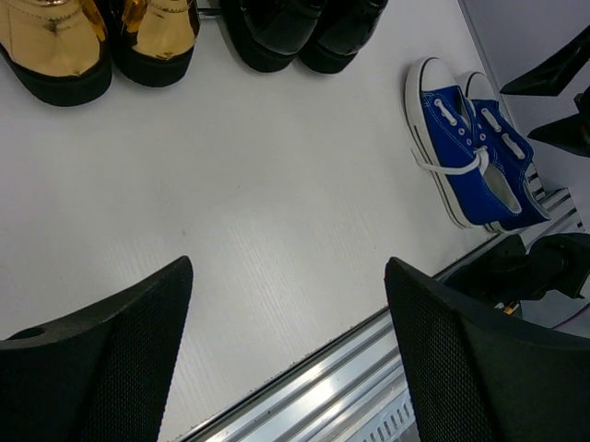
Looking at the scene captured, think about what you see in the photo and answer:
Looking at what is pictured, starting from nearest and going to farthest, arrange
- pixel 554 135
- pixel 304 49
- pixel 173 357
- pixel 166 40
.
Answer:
pixel 173 357 < pixel 166 40 < pixel 304 49 < pixel 554 135

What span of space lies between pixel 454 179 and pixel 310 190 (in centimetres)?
21.2

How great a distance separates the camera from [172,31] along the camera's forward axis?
0.28m

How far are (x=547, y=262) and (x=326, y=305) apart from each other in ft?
0.89

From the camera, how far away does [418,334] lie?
113 mm

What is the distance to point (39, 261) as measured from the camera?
0.29m

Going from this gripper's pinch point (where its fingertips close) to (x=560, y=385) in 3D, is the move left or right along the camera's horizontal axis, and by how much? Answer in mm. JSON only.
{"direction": "right", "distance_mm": 44}

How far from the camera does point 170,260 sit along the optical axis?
1.094 feet

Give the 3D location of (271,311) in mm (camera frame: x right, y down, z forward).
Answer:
(-25, 91, 371)

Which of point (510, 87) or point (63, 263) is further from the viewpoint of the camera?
point (510, 87)

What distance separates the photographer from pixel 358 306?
0.42 metres

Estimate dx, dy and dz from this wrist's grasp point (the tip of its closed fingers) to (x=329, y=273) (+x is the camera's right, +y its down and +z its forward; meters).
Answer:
(0.041, 0.038, 0.262)

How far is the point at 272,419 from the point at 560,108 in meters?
0.71

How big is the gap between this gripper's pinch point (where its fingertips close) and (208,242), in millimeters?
219

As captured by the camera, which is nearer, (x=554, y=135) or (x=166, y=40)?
(x=166, y=40)

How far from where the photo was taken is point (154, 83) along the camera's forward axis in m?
0.33

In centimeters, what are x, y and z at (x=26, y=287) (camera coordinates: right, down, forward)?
(-21.1, 5.1, 28.0)

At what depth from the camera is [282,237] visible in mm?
391

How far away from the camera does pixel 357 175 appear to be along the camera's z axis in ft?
1.49

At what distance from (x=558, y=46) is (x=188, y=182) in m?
0.68

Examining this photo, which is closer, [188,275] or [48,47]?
[188,275]

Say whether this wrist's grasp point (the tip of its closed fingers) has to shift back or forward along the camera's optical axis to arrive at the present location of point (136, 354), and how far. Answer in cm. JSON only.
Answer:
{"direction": "back", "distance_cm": 5.3}

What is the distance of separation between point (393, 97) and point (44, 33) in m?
0.41

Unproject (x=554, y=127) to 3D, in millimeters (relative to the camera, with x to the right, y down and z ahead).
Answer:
(345, -128, 478)

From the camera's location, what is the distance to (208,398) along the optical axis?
32.9 centimetres

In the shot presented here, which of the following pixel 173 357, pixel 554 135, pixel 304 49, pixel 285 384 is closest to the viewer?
pixel 173 357
